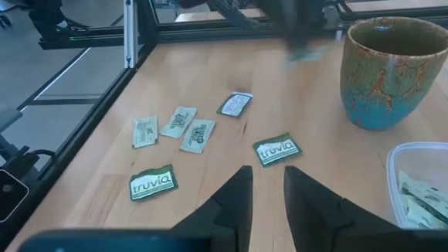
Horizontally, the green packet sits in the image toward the left.
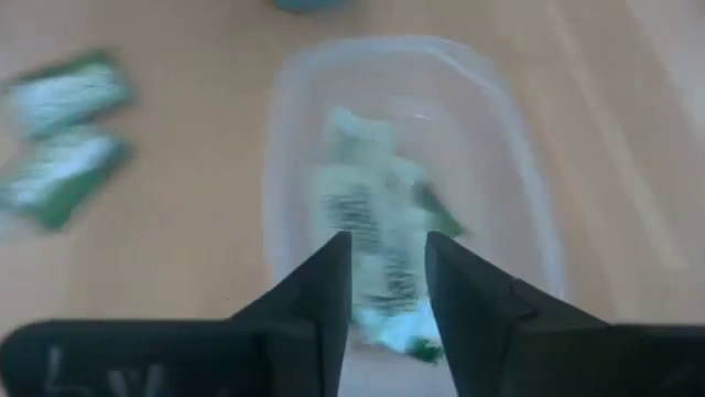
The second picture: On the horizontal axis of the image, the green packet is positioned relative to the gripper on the left.
